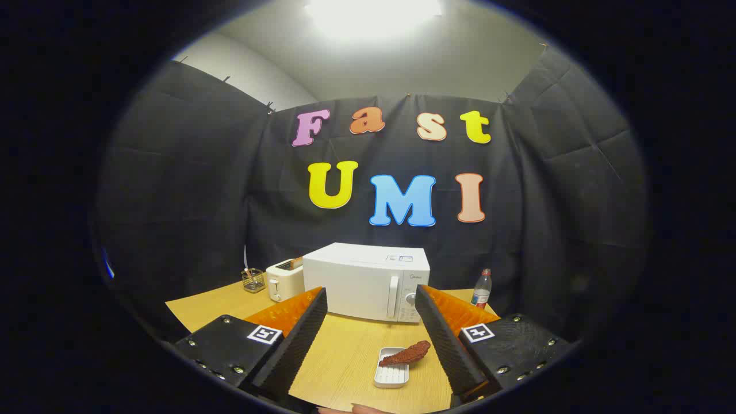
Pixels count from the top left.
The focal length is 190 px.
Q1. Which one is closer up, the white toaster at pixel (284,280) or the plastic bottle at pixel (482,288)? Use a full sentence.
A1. Of the white toaster at pixel (284,280) and the plastic bottle at pixel (482,288), the shallower in depth is the plastic bottle.

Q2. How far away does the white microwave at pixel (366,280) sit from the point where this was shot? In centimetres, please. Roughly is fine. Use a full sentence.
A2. The white microwave at pixel (366,280) appears at a camera distance of 53 cm.

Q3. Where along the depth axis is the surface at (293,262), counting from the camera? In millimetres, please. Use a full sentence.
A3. Seen from the camera, the surface at (293,262) lies at a depth of 676 mm.

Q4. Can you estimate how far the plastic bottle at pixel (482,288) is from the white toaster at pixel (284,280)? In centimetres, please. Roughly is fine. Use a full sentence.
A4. Measured point to point, the white toaster at pixel (284,280) and the plastic bottle at pixel (482,288) are 68 cm apart.

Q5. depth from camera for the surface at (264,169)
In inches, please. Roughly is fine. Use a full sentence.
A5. From the viewpoint of this photo, the surface at (264,169) is 44 in away.

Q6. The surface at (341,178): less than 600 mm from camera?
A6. no

